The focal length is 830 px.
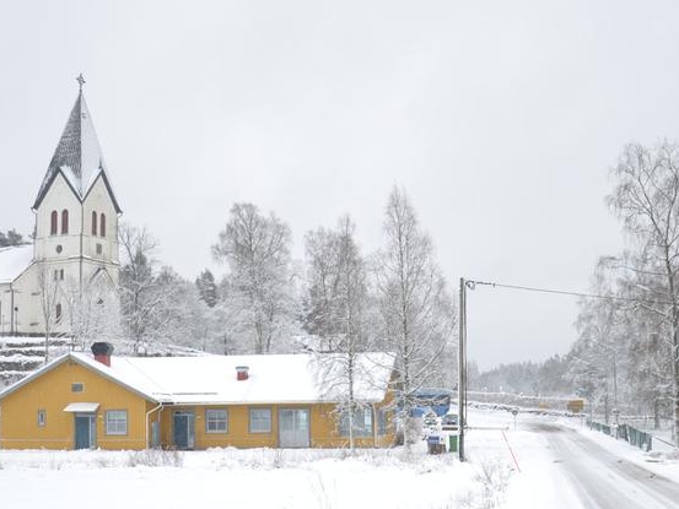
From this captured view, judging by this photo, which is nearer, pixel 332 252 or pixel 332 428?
pixel 332 428

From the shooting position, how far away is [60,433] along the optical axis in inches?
1513

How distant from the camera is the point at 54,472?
84.1ft

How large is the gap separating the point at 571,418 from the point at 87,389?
4960cm

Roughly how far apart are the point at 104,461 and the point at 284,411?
11.2 meters

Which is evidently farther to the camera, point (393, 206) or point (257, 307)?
point (257, 307)

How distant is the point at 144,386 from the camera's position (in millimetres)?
38904

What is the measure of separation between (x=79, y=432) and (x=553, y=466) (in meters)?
21.5

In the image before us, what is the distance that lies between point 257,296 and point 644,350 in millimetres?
30139

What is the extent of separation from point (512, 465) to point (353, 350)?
8777 mm

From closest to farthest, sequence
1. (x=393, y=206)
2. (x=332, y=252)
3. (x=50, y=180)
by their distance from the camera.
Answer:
1. (x=393, y=206)
2. (x=332, y=252)
3. (x=50, y=180)

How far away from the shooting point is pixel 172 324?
67693mm

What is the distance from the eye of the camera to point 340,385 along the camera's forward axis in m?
35.9

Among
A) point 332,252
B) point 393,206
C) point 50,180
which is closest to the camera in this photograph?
point 393,206

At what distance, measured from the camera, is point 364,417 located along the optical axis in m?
38.5

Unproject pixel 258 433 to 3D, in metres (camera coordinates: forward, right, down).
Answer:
(39.19, -3.79, 8.40)

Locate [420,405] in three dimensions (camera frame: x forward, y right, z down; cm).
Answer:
(4728, 461, 858)

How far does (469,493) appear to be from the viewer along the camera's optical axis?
19333mm

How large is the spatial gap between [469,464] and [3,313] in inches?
2127

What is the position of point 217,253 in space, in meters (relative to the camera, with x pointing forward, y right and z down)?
(63.15, -9.14, -0.09)

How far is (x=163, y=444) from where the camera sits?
130ft

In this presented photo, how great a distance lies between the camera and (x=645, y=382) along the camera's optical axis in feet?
120

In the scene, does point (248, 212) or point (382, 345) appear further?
point (248, 212)
